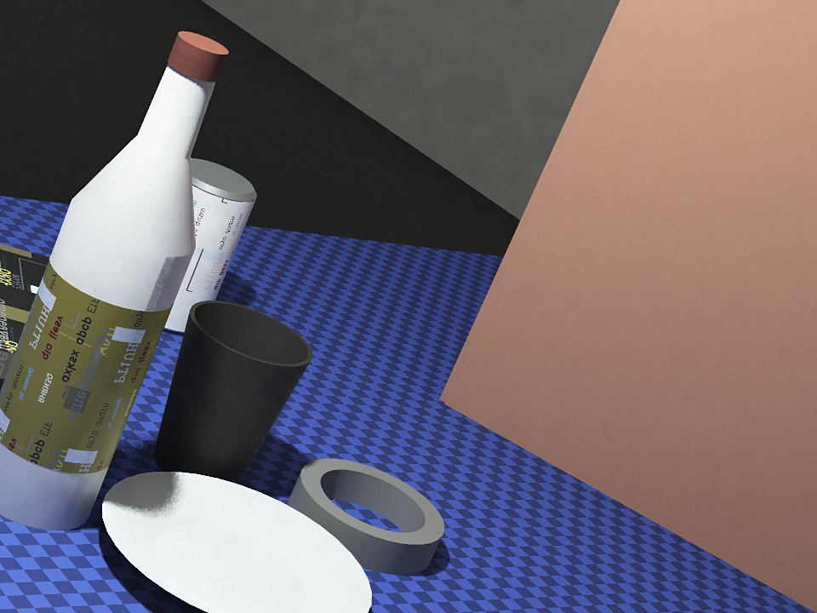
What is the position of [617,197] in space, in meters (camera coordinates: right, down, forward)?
(0.160, -0.083, 1.546)

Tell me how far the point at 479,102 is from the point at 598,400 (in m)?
3.76

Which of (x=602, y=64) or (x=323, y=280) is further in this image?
(x=323, y=280)

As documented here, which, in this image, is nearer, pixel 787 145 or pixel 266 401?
pixel 266 401

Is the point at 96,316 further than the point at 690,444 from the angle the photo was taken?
No

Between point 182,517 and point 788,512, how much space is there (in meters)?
0.51

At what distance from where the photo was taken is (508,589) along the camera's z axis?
4.485 feet

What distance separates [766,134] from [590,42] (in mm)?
3612

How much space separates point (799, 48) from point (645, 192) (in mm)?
159

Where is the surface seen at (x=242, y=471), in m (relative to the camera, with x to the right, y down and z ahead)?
(-0.110, 0.108, 1.328)

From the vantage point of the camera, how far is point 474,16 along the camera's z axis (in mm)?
5307

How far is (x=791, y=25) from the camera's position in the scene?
147.4cm

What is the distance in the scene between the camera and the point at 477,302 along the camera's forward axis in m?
1.90

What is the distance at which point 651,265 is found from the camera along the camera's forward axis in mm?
1545

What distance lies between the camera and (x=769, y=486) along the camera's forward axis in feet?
5.05

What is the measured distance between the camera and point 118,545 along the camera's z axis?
3.836 ft

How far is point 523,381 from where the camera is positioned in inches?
63.00
